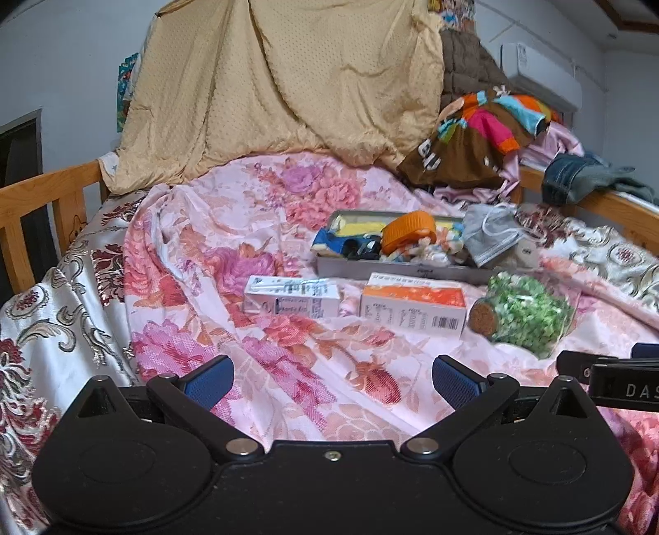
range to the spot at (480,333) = 33.0 centimeters
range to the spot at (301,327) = 30.4 centimeters
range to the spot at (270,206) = 73.0 centimeters
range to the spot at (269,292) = 34.6 centimeters
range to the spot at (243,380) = 19.6 centimeters
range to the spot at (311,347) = 27.8 centimeters
